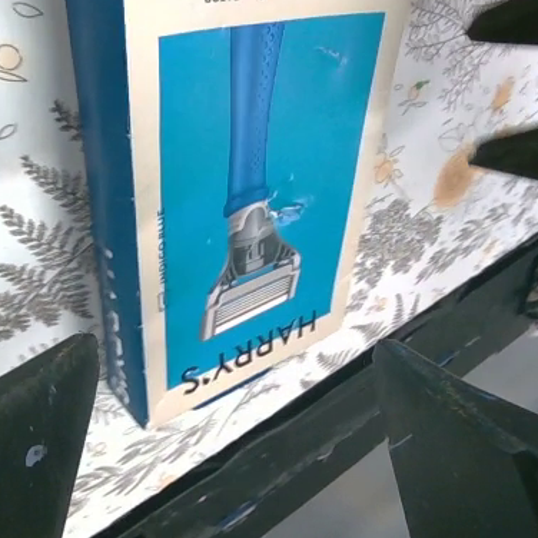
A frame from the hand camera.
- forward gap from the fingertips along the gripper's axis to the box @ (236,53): 74 mm
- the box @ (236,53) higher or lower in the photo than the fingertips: higher
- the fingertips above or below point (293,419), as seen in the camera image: above
